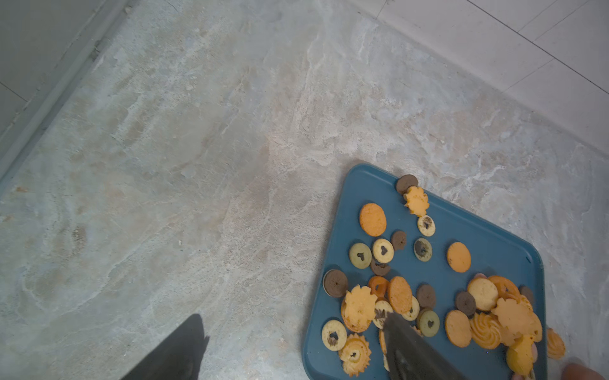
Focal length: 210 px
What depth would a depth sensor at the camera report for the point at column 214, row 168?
0.257m

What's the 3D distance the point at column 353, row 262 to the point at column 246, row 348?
0.152m

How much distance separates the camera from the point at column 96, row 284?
0.206m

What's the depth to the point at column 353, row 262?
0.269m

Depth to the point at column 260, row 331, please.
0.234m

